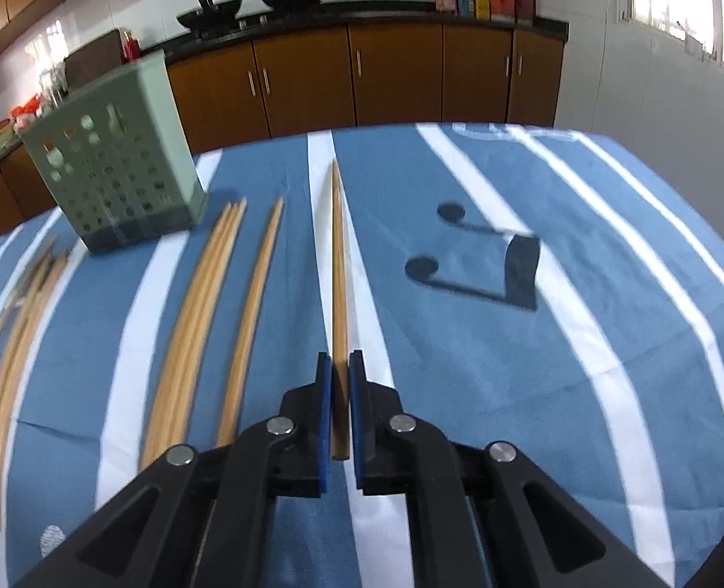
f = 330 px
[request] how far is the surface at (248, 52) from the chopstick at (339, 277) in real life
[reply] 1256 mm
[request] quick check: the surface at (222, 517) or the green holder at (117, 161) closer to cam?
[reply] the surface at (222, 517)
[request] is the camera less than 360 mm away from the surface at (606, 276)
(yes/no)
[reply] yes
